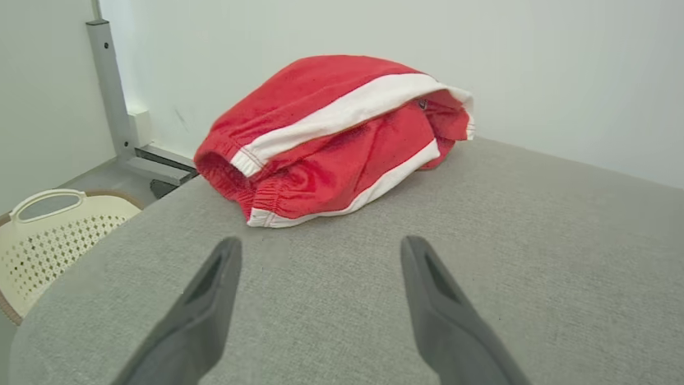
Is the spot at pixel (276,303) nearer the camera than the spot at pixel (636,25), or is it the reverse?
I'd say the spot at pixel (276,303).
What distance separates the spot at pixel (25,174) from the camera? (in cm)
Around 77.9cm.
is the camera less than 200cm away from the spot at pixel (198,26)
yep
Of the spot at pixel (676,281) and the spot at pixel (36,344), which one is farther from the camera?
The farther one is the spot at pixel (676,281).
